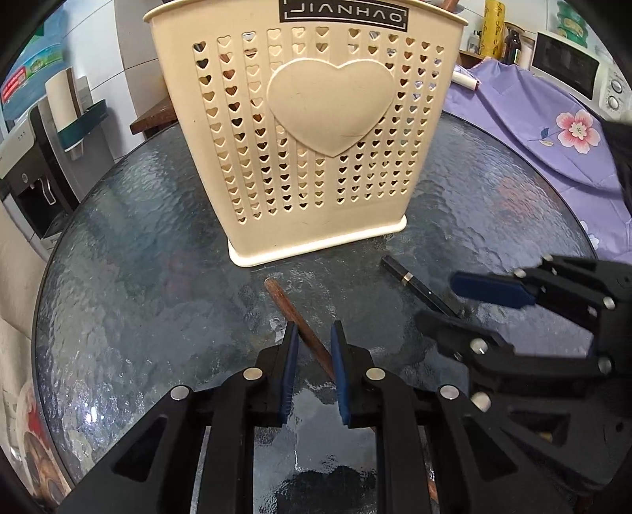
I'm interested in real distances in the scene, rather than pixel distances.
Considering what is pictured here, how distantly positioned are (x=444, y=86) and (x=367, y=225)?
0.106m

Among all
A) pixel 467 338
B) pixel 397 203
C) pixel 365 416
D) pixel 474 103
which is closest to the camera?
pixel 365 416

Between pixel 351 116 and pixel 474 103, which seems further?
pixel 474 103

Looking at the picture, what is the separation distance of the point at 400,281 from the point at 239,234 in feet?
0.344

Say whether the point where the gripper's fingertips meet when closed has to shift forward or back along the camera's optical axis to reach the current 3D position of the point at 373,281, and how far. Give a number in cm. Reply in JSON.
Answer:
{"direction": "forward", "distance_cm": 2.2}

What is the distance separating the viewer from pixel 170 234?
181 mm

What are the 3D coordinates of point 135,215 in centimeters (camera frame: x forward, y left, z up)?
(20.1, 19.0, 5.4)

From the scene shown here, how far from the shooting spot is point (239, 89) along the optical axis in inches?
2.78

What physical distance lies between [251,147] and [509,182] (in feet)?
1.109

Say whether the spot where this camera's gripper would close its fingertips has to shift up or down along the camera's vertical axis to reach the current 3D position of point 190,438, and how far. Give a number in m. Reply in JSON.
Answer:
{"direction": "down", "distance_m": 0.017}

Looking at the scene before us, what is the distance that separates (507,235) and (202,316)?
268 mm

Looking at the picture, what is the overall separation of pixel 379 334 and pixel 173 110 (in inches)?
28.35

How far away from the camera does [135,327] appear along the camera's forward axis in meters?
0.131

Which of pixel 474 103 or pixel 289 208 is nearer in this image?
pixel 289 208

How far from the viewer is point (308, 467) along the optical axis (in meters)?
0.088

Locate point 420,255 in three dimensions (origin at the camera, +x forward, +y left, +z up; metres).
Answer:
(0.165, -0.076, 0.008)

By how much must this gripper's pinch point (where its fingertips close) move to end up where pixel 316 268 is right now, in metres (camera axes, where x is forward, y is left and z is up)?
(0.028, -0.001, 0.033)

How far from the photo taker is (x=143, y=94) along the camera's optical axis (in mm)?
486

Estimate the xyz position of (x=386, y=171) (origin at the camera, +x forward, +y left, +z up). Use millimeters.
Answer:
(129, -41, 55)

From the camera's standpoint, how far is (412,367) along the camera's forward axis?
0.389 ft

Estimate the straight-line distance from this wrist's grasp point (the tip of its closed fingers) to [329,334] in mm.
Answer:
9

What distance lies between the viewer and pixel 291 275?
0.155m

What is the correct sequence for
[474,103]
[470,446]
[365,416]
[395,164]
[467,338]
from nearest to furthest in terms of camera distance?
1. [470,446]
2. [365,416]
3. [467,338]
4. [395,164]
5. [474,103]

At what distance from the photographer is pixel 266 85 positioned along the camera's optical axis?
7.3 cm

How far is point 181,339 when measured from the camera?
0.128 meters

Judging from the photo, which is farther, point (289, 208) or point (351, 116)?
point (289, 208)
